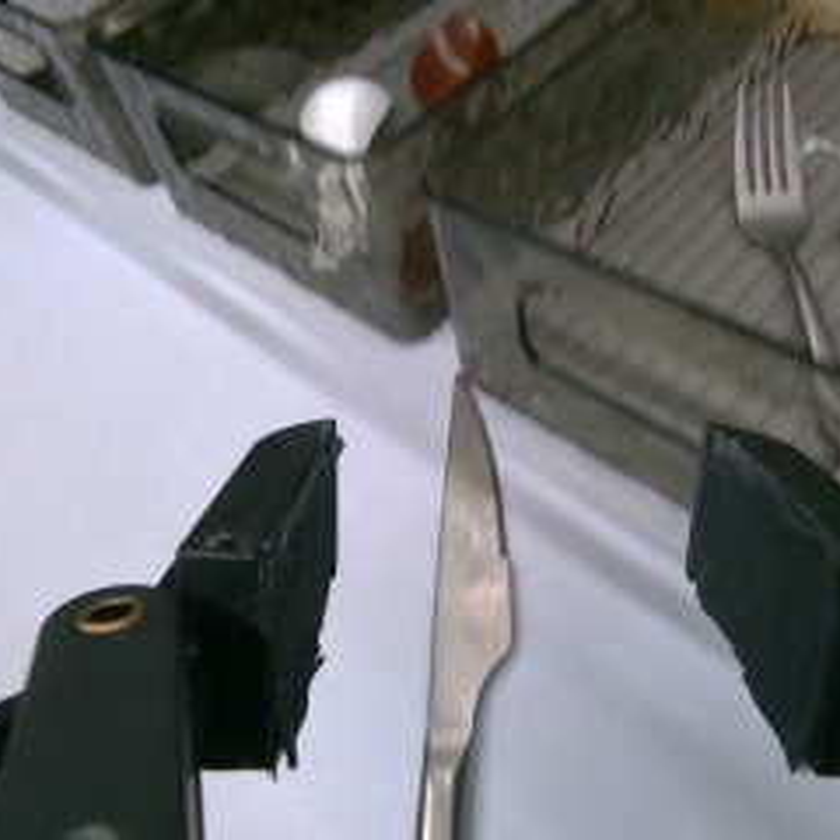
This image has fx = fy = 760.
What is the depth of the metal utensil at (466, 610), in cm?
19.5
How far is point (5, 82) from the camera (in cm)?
38.4
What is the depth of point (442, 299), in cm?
26.0
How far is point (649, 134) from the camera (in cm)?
28.7
